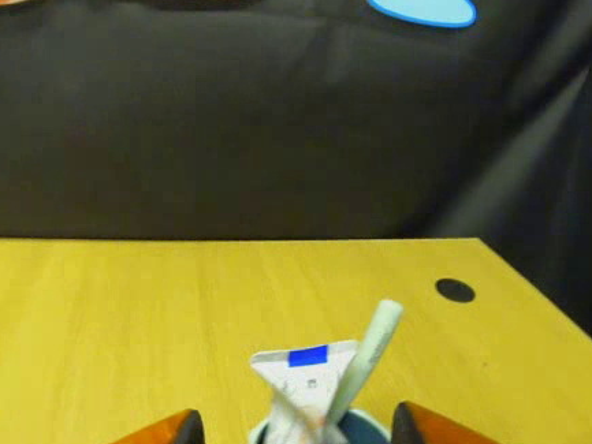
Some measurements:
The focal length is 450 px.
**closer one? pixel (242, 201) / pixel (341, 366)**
Pixel (341, 366)

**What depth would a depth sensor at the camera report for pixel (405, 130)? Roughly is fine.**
55 cm

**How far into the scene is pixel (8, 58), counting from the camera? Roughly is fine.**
38 cm

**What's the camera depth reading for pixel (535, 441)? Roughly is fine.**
30 cm

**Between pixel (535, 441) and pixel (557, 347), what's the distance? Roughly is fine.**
17 cm

